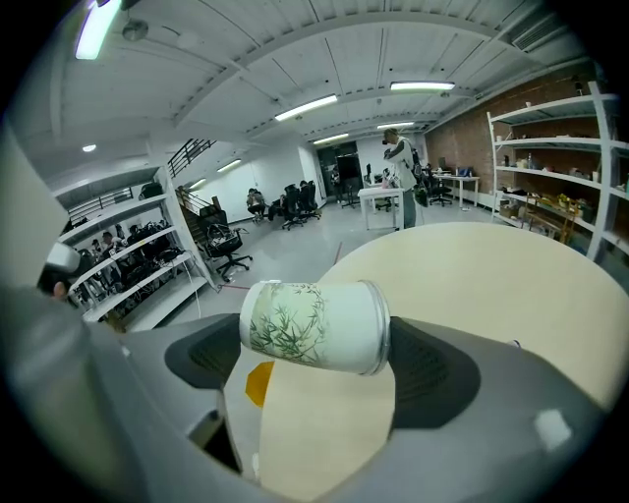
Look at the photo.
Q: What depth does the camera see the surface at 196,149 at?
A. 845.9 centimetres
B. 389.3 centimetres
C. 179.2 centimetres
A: B.
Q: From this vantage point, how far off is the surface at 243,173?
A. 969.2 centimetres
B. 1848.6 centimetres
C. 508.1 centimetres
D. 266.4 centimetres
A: C.
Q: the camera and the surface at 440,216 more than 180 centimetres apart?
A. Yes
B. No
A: A.
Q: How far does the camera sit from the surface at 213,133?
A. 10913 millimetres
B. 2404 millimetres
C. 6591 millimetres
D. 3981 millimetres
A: B.
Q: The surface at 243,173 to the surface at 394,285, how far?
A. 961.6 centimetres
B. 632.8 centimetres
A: B.
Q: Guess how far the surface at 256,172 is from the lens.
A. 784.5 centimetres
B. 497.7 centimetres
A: B.
